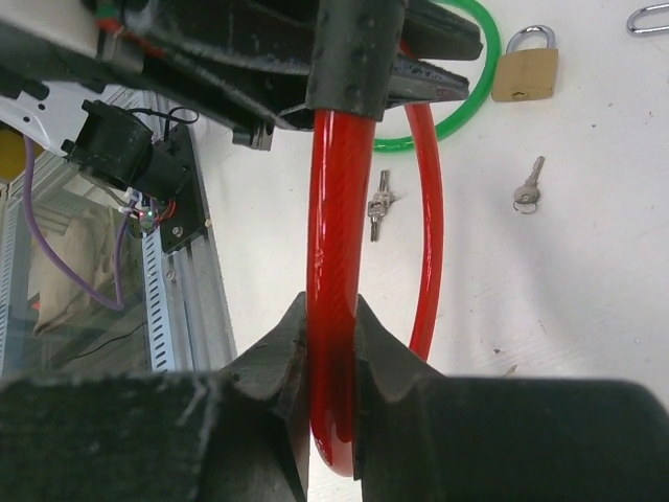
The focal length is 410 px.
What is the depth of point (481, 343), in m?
0.31
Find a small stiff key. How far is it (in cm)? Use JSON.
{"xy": [382, 201], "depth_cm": 38.1}
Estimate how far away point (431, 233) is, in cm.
24.7
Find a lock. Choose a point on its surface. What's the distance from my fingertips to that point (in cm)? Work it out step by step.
Where the fingertips would meet: pixel (332, 302), depth ≈ 14.9 cm
Lock: pixel (526, 75), depth ≈ 33.8 cm
Forward = object depth - fingertip depth = 33.8 - 14.9 = 18.9 cm
Right of the fingertips ≈ 16.1 cm
Down from the fingertips ≈ -16.7 cm
Straight-line distance = √(forward² + right² + down²) = √(18.9² + 16.1² + (-16.7)²) = 29.9 cm
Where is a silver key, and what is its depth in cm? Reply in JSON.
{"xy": [526, 196], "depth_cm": 32.2}
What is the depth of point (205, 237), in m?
0.50
